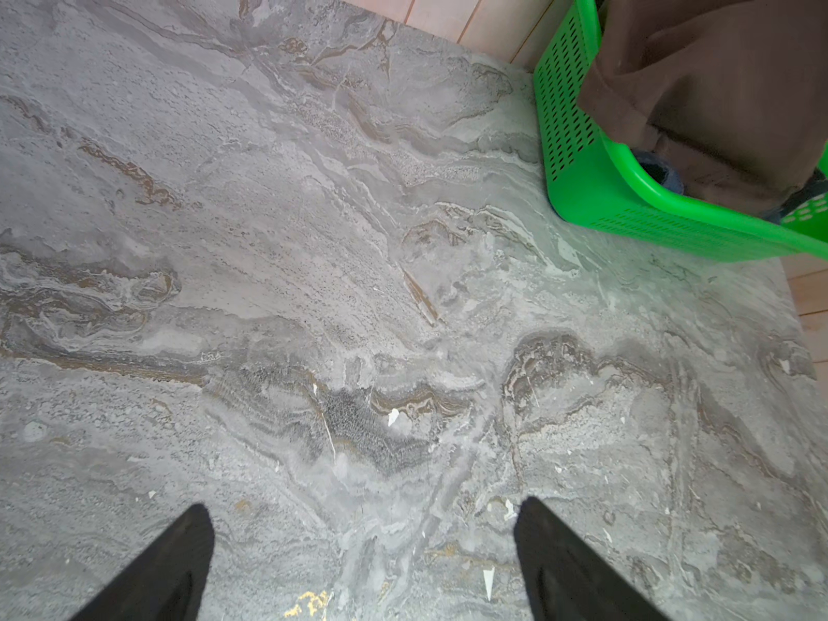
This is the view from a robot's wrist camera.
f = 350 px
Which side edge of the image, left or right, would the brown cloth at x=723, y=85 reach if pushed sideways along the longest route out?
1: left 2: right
1
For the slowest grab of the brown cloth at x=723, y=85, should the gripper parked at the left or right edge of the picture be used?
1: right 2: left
2
